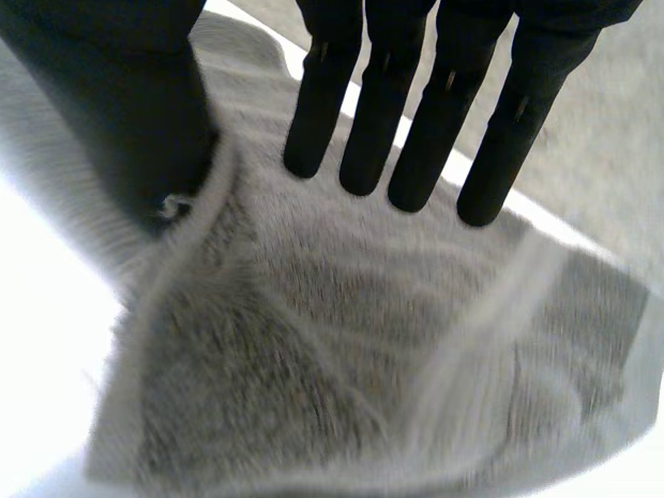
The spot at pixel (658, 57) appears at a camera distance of 44.4 centimeters.
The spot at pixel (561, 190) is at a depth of 52.8 centimeters.
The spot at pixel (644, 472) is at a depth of 20.0 centimeters.
